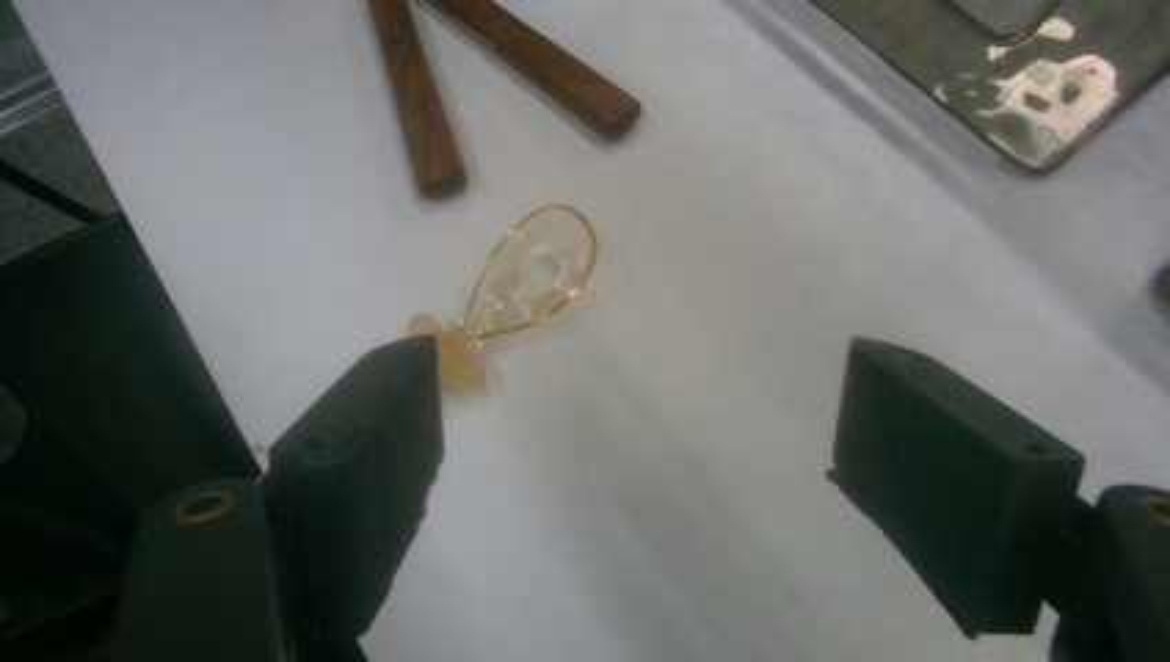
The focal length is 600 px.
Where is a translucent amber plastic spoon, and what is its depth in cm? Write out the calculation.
Pixel: (539, 268)
Endpoints: (484, 269), (535, 324)
Size in the image = √((535 − 484)² + (324 − 269)²) = 75 px
Real size ≈ 2.4 cm
Depth = focal length × real size / size in the image = 600 × 2.4 / 75 = 19.2 cm
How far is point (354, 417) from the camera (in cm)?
7.3
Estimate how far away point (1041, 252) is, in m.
0.189
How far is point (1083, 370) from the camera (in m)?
0.175
